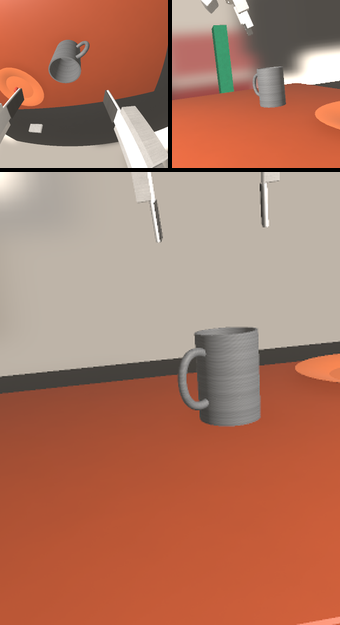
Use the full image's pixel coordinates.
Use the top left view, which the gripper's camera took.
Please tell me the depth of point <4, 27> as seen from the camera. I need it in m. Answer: ~0.219 metres
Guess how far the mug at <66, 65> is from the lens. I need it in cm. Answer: ~30.0 centimetres
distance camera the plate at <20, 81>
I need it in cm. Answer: ~37.1 centimetres
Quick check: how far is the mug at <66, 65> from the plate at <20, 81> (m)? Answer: ~0.228 metres
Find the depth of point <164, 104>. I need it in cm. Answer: ~196.3 centimetres
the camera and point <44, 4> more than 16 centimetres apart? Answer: yep
